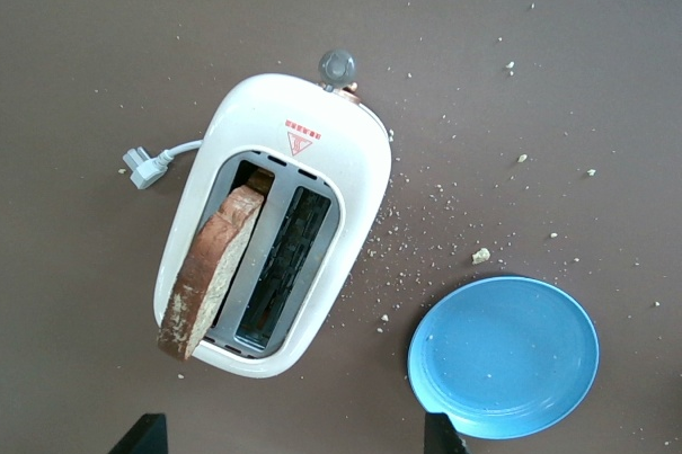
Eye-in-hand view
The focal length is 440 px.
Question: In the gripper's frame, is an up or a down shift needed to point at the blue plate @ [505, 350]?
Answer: For pointing at the blue plate @ [505, 350], the required vertical shift in the gripper's own frame is down.

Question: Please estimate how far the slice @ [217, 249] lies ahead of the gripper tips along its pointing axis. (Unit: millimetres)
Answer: Looks like 81 millimetres.

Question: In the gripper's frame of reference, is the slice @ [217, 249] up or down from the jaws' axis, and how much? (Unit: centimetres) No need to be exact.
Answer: The gripper's vertical error to the slice @ [217, 249], expressed in its own frame, is 6 centimetres up.

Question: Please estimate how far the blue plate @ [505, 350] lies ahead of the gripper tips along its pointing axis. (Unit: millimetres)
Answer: Looks like 312 millimetres.

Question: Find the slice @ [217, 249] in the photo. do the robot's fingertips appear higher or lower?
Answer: In the photo, the robot's fingertips appear lower than the slice @ [217, 249].

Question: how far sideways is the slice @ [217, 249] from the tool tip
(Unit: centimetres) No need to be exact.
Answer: For the slice @ [217, 249]: 5 centimetres to the left.

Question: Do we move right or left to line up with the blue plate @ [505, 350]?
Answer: My answer: right.

